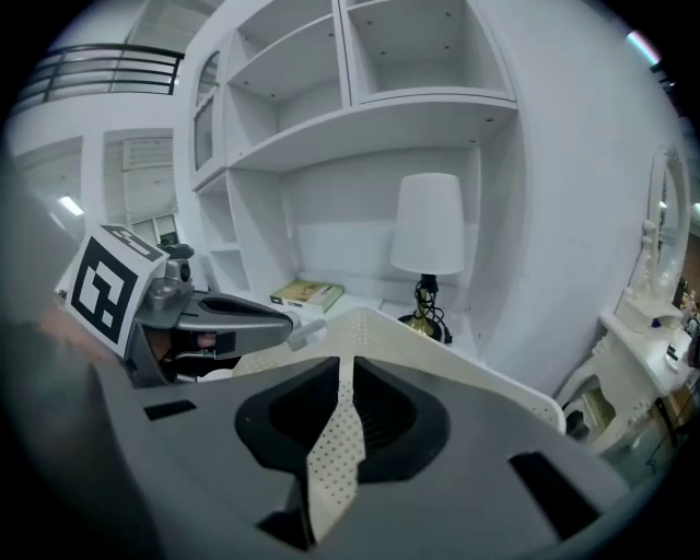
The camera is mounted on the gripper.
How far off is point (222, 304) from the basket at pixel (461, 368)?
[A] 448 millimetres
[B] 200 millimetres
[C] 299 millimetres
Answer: C
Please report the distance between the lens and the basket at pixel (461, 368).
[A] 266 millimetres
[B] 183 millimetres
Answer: B
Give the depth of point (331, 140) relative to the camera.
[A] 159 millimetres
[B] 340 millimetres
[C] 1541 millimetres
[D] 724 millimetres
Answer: B
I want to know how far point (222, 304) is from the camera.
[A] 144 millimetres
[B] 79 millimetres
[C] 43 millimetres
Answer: A
